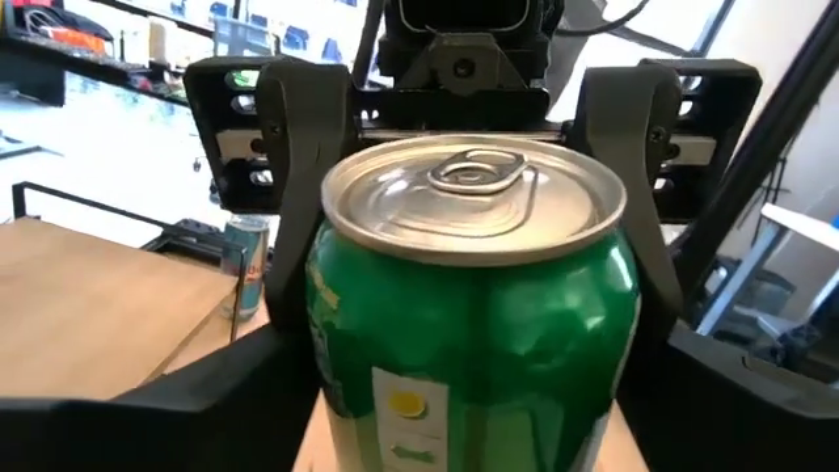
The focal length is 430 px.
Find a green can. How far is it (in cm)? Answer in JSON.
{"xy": [473, 300], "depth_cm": 6.5}
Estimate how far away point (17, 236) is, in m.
0.347
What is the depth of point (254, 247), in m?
0.512
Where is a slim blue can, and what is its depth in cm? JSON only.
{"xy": [245, 228], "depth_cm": 50.3}
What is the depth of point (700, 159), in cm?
13.6
